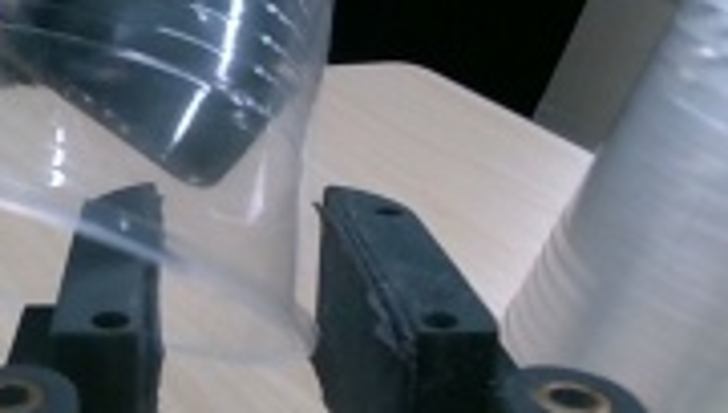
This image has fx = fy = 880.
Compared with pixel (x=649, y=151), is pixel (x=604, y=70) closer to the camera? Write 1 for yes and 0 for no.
0

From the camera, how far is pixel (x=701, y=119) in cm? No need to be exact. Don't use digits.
Fifteen centimetres.

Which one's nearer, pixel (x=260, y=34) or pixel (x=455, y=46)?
Pixel (x=260, y=34).

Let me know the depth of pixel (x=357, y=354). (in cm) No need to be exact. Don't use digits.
Nine centimetres.

